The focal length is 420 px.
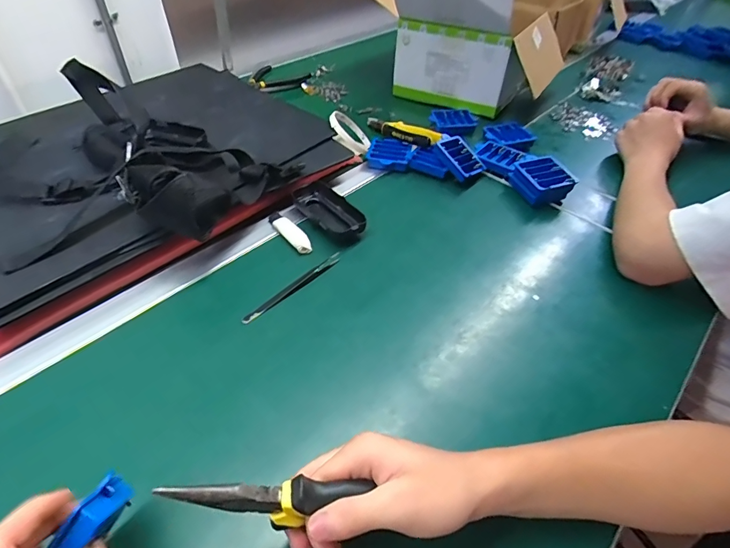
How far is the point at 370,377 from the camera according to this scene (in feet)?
1.302

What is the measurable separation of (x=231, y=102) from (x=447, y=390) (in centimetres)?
58.2

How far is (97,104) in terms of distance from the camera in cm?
54.6

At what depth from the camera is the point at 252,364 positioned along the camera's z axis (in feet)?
1.353

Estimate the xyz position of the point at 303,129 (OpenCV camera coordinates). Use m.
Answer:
(-0.093, -0.217, 0.634)

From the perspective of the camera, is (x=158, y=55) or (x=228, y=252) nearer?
(x=228, y=252)

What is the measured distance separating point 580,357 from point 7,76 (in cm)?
110.3

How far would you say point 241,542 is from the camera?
299 millimetres

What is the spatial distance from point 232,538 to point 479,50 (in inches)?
28.17

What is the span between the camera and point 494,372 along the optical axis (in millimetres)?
399

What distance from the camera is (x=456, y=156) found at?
0.636 metres

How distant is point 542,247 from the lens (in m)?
0.522

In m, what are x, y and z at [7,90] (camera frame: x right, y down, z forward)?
(-0.704, -0.362, 0.831)

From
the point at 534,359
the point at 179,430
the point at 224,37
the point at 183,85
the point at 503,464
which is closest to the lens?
the point at 503,464

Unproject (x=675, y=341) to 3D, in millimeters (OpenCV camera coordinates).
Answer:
(326, 71, 442)

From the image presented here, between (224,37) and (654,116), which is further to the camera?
(224,37)

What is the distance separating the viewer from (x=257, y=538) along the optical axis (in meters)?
0.300

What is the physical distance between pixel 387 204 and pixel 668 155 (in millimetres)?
380

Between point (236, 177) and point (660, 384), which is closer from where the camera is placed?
point (660, 384)

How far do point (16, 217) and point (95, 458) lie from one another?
293mm

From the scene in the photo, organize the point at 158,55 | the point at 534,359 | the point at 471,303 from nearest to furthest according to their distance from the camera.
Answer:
the point at 534,359
the point at 471,303
the point at 158,55

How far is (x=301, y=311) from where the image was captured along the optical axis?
0.458 m

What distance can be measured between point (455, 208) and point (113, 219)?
16.48 inches
